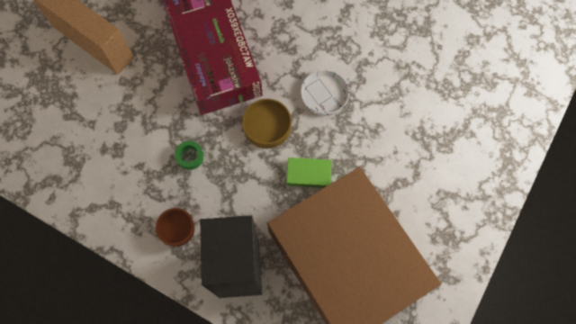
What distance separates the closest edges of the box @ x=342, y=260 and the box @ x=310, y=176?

9 millimetres

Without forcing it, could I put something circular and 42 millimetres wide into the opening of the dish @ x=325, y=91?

yes

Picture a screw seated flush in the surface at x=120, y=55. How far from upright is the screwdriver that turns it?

90 degrees

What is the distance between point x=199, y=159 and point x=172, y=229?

129 millimetres

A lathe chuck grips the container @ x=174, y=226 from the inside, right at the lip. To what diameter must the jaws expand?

56 millimetres

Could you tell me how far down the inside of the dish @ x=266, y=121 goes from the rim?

20 millimetres

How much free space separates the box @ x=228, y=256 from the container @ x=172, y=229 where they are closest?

43 millimetres

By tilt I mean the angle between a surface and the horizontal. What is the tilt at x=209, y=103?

89 degrees

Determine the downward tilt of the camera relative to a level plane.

72 degrees

